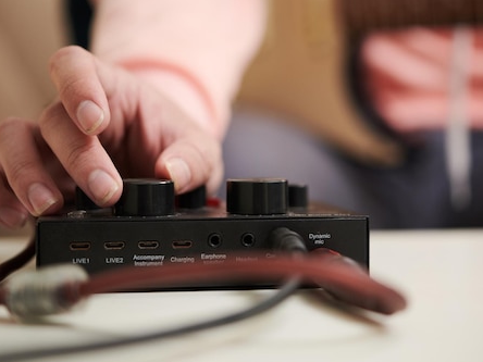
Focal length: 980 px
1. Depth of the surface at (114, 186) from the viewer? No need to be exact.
roughly 38 centimeters
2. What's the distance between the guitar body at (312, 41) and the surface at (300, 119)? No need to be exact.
roughly 8 centimeters
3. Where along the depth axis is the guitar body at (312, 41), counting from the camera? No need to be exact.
roughly 100 centimeters
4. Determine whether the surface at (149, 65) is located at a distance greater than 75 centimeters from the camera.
no
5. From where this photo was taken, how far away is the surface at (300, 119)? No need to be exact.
roughly 100 centimeters
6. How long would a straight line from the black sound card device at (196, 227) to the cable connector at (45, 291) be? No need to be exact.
roughly 7 centimeters
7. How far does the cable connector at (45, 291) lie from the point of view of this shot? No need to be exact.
roughly 32 centimeters
